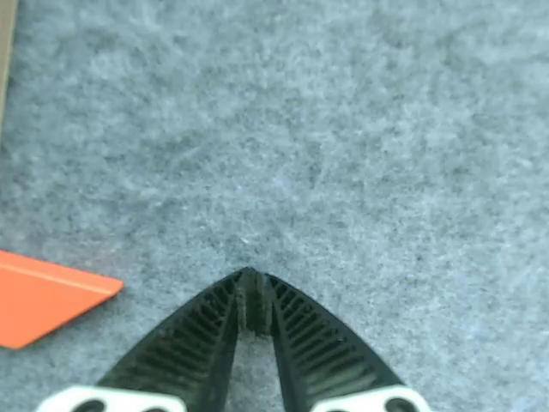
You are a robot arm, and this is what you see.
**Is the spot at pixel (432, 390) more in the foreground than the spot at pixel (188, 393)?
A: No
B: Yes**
A

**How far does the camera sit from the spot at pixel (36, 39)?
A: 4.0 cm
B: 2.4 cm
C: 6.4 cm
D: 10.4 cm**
D

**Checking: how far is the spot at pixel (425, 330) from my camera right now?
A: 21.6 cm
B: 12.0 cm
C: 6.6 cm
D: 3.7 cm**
B

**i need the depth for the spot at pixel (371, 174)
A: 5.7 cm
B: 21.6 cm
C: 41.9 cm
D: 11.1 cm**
D

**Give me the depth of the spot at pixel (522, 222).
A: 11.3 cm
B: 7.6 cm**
A

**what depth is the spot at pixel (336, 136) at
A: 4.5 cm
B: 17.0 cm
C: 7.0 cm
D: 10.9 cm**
D

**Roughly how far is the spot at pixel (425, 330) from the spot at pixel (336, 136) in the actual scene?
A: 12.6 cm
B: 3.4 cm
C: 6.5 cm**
C

